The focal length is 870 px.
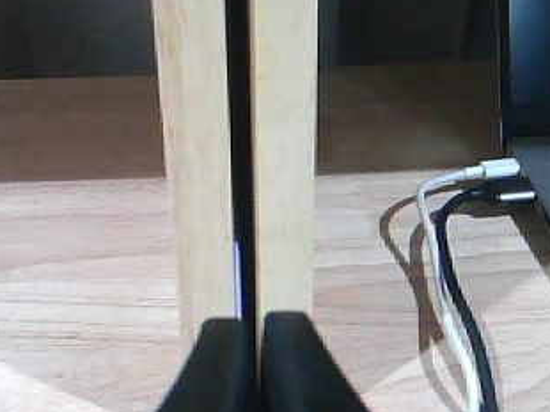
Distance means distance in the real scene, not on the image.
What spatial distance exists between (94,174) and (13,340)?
124 mm

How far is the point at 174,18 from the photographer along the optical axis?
0.202 metres

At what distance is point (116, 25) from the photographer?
0.650m

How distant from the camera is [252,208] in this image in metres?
0.225

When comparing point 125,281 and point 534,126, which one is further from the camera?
point 534,126

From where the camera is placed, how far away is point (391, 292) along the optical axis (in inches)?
14.61

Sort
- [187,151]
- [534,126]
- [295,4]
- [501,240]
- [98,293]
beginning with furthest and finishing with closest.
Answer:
1. [534,126]
2. [501,240]
3. [98,293]
4. [187,151]
5. [295,4]

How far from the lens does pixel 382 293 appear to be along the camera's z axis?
371 mm

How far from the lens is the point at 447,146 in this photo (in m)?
0.471

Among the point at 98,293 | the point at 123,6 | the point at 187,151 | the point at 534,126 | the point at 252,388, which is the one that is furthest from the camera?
the point at 123,6

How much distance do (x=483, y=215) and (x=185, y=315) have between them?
208mm

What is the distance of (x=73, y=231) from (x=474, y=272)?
181 millimetres

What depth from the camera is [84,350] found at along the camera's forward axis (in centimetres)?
34.0

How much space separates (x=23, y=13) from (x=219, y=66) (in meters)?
0.480

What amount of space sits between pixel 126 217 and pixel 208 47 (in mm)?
223

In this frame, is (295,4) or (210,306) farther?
(210,306)

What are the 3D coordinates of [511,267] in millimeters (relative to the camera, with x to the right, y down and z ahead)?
(102, 26, 385)

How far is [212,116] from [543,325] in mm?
199

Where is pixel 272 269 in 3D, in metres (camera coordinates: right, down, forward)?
(-0.001, 0.017, 0.233)

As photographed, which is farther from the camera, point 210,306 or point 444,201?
point 444,201

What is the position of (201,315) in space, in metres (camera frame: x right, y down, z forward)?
(-0.021, 0.031, 0.247)

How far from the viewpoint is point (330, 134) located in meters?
0.487

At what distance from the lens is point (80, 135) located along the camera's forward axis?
1.581 feet
